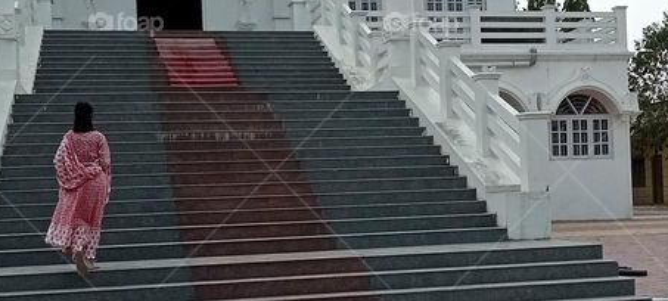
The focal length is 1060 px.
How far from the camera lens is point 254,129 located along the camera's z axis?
13.9 metres

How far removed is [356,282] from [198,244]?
5.96ft

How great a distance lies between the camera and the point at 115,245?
10.2 meters

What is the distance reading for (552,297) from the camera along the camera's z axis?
9335 mm

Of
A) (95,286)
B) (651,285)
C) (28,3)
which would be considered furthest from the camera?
(28,3)

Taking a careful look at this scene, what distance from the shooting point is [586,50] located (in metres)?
23.2

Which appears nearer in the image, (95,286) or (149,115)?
(95,286)

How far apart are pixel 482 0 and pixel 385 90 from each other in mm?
12134

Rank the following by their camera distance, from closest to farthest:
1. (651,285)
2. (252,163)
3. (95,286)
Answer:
(95,286) → (651,285) → (252,163)

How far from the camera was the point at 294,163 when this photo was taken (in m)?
12.7

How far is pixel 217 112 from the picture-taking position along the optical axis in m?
14.4

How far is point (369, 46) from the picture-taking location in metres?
16.6

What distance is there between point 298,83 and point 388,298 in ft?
25.1

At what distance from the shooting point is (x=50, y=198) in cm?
1125

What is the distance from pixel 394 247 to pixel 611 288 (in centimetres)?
222

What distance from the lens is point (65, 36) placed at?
18.2 meters

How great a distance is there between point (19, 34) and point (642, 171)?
93.1ft

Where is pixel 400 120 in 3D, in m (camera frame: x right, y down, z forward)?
(0.89, -0.40, 14.14)

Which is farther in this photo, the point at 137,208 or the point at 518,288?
the point at 137,208

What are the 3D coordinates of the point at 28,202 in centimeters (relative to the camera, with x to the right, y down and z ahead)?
(-315, 55, 1113)

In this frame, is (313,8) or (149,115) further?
(313,8)

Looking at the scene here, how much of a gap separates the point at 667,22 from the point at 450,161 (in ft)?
69.4

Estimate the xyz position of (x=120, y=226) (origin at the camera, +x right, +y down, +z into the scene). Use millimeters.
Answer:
(-2131, 763, 10705)
